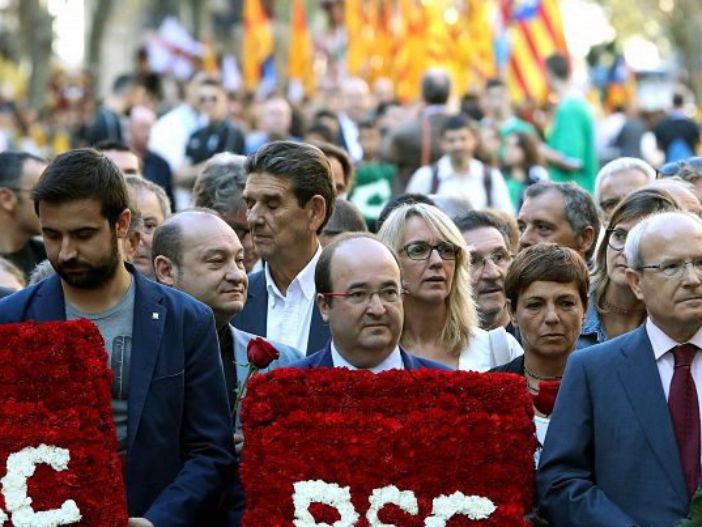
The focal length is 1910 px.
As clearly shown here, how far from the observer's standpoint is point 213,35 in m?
50.6

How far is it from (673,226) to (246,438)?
1657 mm

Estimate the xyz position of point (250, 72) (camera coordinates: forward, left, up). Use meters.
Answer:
(32.55, 1.72, 3.25)

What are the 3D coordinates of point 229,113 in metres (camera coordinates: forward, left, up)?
(21.08, 1.34, 1.66)

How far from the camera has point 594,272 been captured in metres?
8.49

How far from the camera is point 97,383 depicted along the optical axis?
6.52 metres

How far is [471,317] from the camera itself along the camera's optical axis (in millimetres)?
8347

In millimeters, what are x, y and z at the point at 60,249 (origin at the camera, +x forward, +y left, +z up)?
(6761, 1030, 51)

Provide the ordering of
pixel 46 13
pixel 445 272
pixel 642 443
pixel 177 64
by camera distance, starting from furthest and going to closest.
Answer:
pixel 46 13 → pixel 177 64 → pixel 445 272 → pixel 642 443

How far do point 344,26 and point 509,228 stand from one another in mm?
25562

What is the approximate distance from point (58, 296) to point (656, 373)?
217 centimetres

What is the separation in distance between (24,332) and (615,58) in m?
37.8

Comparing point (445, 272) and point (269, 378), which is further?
point (445, 272)

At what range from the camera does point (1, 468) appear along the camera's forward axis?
6492 millimetres

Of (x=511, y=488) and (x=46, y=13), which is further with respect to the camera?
(x=46, y=13)

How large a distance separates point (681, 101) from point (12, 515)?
19.3m

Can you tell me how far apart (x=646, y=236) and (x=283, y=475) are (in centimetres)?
152

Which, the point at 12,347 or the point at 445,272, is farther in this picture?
the point at 445,272

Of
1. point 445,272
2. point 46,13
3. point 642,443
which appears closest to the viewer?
point 642,443

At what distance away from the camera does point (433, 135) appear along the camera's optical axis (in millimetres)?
14988

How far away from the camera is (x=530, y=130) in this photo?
641 inches

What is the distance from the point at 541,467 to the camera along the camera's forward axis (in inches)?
258

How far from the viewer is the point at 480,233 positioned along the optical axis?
31.5 feet
